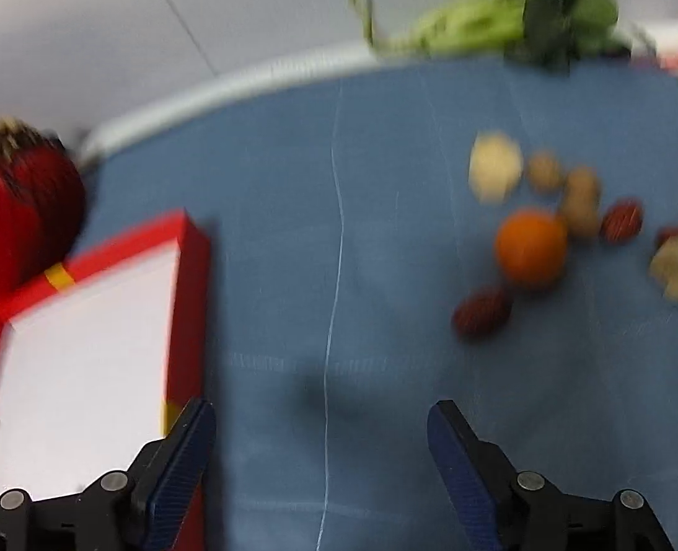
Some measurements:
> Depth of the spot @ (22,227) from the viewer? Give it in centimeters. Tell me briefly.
About 23.1 centimeters.
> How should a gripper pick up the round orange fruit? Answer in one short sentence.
Close gently around its sides so it is neither squashed nor sent rolling.
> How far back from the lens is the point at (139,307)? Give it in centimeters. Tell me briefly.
Its depth is about 21.0 centimeters.
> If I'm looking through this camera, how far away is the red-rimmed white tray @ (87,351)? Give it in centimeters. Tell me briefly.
Approximately 20.7 centimeters.
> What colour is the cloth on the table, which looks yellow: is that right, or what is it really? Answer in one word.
Blue
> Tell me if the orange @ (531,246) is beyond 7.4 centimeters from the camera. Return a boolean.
True
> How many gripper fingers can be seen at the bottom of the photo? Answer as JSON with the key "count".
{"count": 2}
